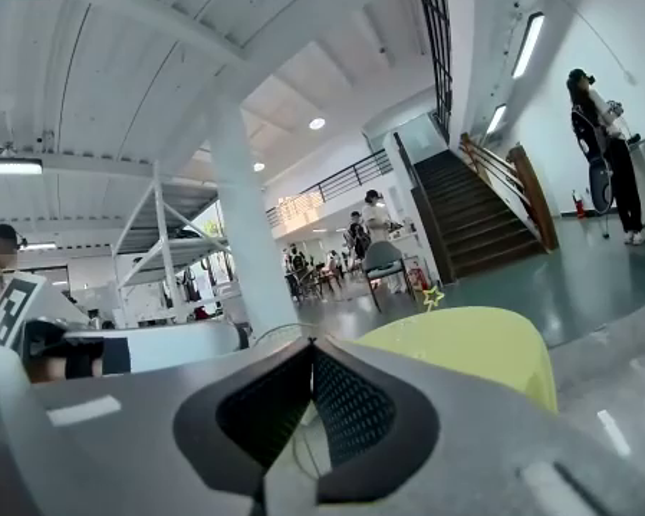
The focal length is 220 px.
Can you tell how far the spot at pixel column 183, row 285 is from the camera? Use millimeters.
About 5450 mm.
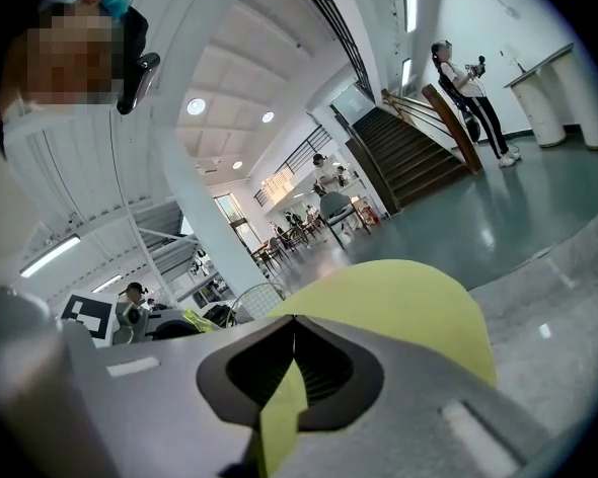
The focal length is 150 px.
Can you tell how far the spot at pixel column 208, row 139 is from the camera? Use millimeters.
About 5135 mm.
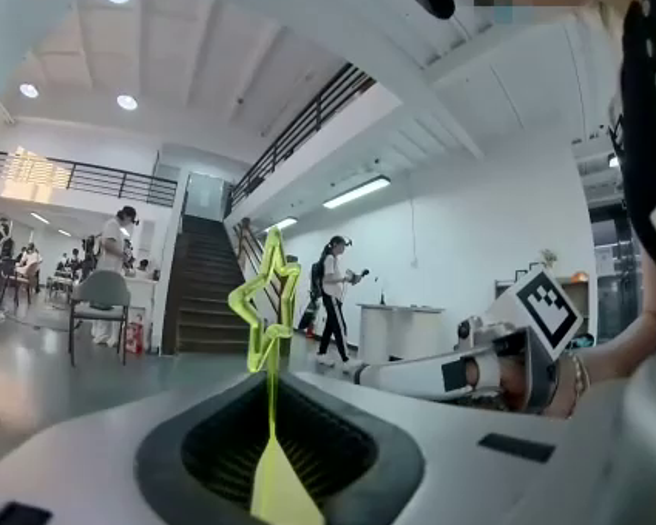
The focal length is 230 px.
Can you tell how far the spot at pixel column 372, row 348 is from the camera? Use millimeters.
About 2816 mm.
